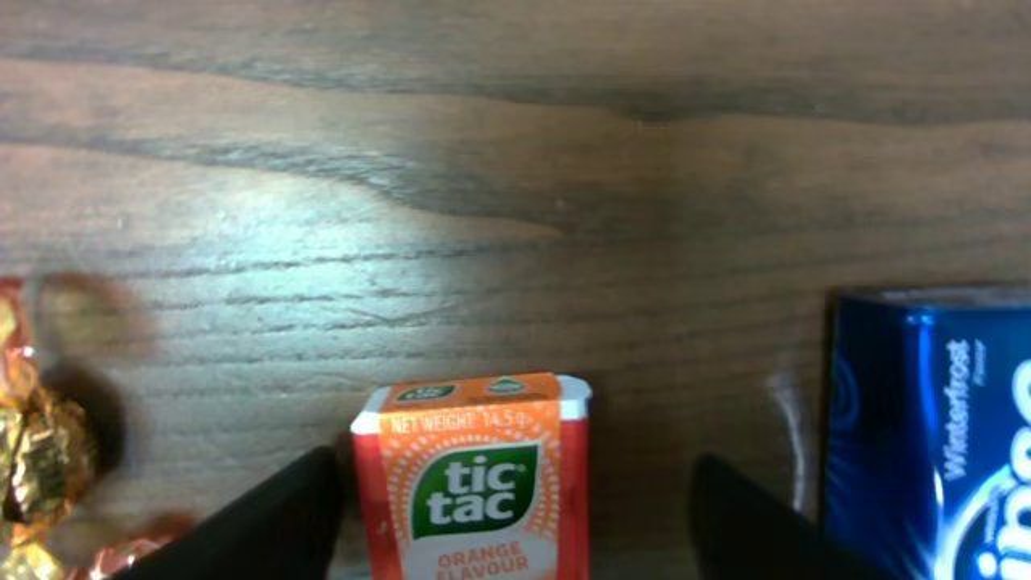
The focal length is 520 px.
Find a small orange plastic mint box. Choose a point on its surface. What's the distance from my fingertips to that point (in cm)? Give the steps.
Where the fingertips would meet: pixel (505, 484), depth ≈ 9.6 cm
Small orange plastic mint box: pixel (471, 445), depth ≈ 8.3 cm
Ahead = object depth - fingertip depth = 8.3 - 9.6 = -1.3 cm
Right of the fingertips ≈ -0.5 cm
Down from the fingertips ≈ -1.1 cm
Distance = √(ahead² + right² + down²) = √((-1.3)² + (-0.5)² + (-1.1)²) = 1.8 cm
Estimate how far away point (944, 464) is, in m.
0.079
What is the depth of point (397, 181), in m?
0.096
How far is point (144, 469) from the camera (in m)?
0.098
